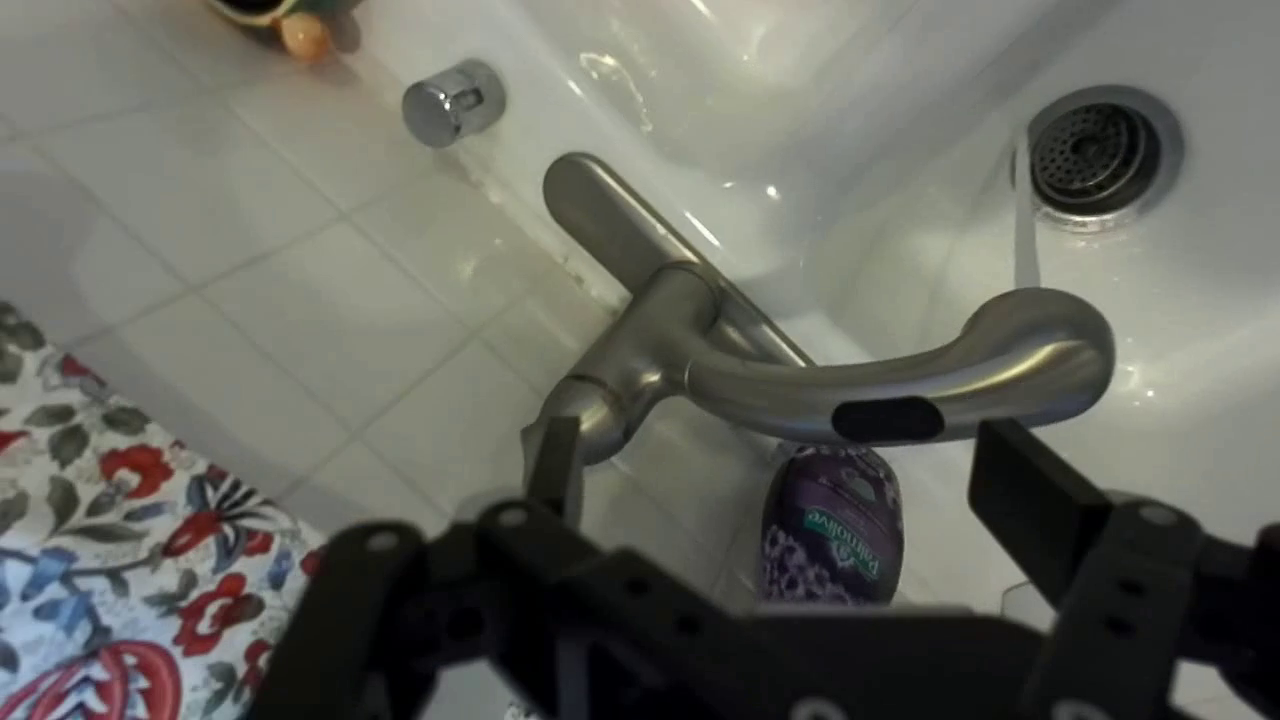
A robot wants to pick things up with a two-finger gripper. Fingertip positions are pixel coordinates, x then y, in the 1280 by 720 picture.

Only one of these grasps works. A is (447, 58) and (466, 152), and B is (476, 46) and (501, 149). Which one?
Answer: A

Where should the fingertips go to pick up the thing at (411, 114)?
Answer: [[443, 54], [472, 155]]

